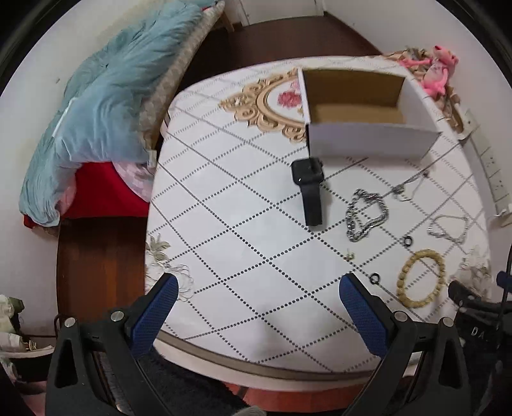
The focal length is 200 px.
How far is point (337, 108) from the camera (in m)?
0.260
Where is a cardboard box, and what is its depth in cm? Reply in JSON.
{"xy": [356, 113], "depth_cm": 25.0}
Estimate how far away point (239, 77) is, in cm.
34.6
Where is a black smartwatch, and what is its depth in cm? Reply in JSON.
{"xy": [306, 171], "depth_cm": 19.6}
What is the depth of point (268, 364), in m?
0.188
